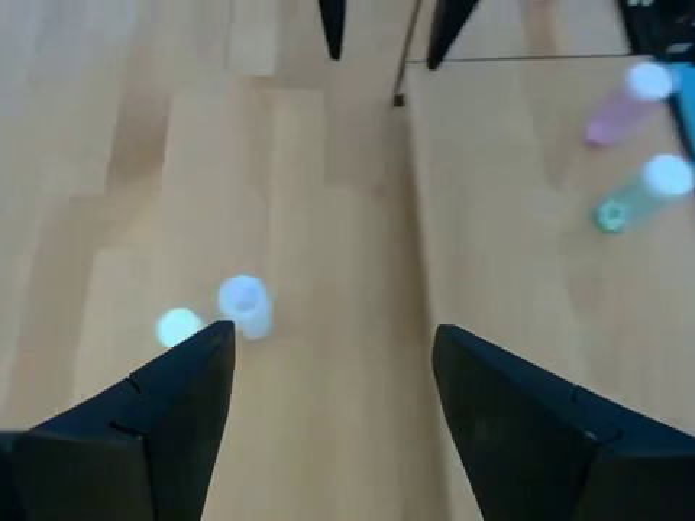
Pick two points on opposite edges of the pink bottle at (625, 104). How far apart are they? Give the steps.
True size ≈ 2.6 cm
Edge pixels: (613, 92), (641, 119)
Size in pixels = √((641 − 613)² + (119 − 92)²) = 39 px
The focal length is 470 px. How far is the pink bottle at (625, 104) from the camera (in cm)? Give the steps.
Depth = focal length × true size ÷ size in pixels = 470 × 2.6 ÷ 39 = 31.3 cm
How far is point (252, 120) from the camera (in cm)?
41.7
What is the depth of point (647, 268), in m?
0.316
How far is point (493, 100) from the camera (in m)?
0.365
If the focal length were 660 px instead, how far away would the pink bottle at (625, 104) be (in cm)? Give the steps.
Depth = focal length × true size ÷ size in pixels = 660 × 2.6 ÷ 39 = 44.0 cm
